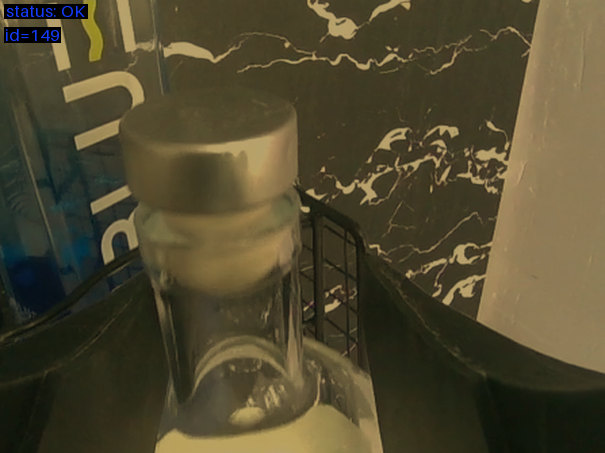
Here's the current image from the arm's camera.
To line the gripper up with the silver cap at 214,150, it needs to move 8 millimetres left.
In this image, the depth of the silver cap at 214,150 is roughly 87 millimetres.
